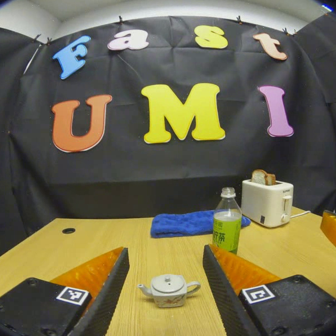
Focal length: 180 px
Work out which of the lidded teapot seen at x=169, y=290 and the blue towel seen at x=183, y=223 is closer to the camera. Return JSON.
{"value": "lidded teapot"}
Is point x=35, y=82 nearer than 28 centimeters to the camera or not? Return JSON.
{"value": false}
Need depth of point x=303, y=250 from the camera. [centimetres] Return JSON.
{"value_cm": 31.2}
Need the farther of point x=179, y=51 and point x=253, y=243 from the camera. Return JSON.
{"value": "point x=179, y=51"}
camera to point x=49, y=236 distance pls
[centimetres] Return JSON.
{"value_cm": 48.9}
